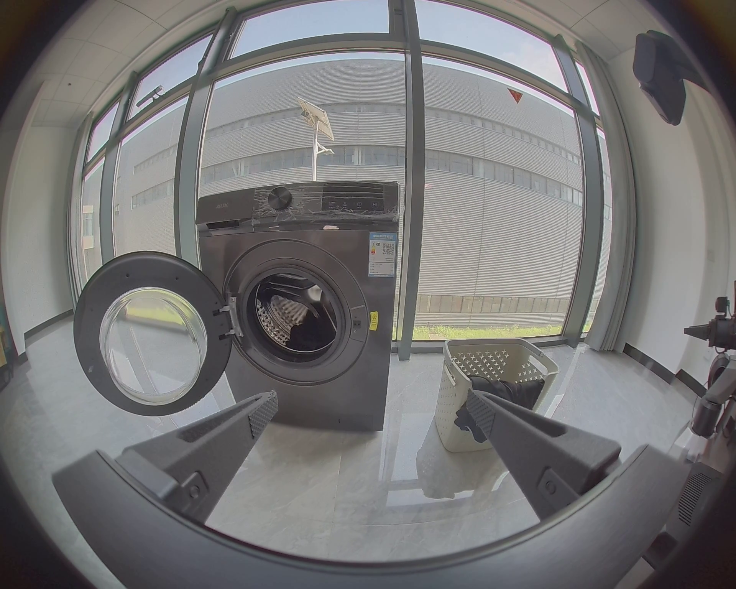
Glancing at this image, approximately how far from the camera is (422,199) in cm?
92.9

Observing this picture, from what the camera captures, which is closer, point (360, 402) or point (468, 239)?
point (360, 402)

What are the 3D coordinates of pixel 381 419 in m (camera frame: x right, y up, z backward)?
(0.050, -0.453, -0.647)

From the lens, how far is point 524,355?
2.122 ft

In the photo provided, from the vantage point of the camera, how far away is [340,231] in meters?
0.471

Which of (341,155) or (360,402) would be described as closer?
(360,402)

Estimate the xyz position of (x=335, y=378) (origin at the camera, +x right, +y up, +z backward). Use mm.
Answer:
(-101, -264, -593)

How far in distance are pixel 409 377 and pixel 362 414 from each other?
0.454m

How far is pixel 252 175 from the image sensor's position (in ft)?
3.319

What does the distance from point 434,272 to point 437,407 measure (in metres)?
0.745

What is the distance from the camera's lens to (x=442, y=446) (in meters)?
0.600

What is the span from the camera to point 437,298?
120.3 centimetres

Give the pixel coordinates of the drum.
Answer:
(295, 322)

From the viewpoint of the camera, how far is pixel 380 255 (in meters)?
0.489

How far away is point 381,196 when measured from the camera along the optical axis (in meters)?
0.448

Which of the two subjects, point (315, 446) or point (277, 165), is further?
point (277, 165)

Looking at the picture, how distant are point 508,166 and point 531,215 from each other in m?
0.359

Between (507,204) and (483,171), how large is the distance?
0.850 ft
